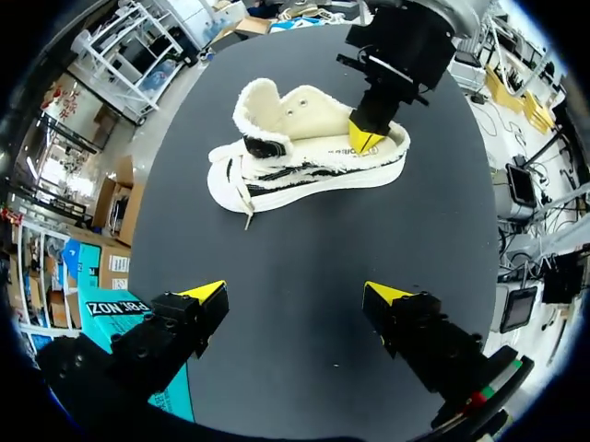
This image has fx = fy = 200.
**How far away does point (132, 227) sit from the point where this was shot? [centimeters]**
102.5 centimeters.

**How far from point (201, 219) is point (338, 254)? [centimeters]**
21.4 centimeters.

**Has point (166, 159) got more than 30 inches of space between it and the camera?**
No.

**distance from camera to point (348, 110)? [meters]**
0.191 meters.

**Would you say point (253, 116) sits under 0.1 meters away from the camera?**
No.

